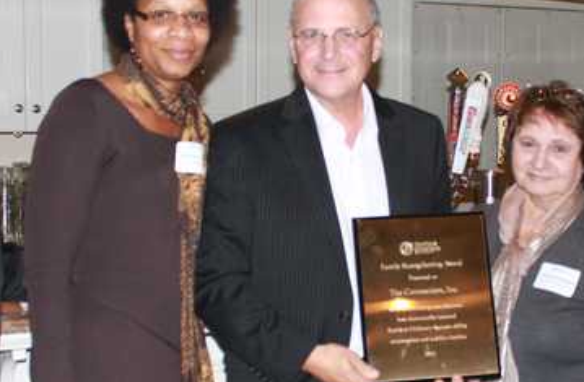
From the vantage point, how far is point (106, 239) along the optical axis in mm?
2155

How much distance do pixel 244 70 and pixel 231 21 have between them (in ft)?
10.2

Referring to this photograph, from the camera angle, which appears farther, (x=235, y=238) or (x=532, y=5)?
(x=532, y=5)

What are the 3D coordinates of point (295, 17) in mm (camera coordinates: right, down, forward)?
(8, -350, 2260)

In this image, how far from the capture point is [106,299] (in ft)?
7.10

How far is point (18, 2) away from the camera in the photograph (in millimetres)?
5098

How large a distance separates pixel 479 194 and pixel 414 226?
1637 millimetres

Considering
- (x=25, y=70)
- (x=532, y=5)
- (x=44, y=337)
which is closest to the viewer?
(x=44, y=337)

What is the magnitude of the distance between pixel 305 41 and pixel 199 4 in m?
0.23

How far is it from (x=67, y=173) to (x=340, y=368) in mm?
635

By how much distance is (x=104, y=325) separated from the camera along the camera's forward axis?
217 cm

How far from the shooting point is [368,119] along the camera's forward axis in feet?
7.67

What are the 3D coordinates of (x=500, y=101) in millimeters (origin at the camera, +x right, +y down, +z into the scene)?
(684, -294, 3617)

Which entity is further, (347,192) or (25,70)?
(25,70)

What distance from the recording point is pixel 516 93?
148 inches

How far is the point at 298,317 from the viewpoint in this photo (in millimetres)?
2200

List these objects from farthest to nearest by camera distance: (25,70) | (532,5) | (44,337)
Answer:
(532,5) > (25,70) > (44,337)

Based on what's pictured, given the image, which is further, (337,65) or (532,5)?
(532,5)

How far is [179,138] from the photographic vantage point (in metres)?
2.26

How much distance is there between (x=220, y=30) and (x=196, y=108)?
7.2 inches

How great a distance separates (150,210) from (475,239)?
64cm

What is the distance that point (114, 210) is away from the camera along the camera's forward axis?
7.08 ft

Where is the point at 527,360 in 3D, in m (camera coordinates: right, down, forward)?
(0.49, 0.35, 2.23)
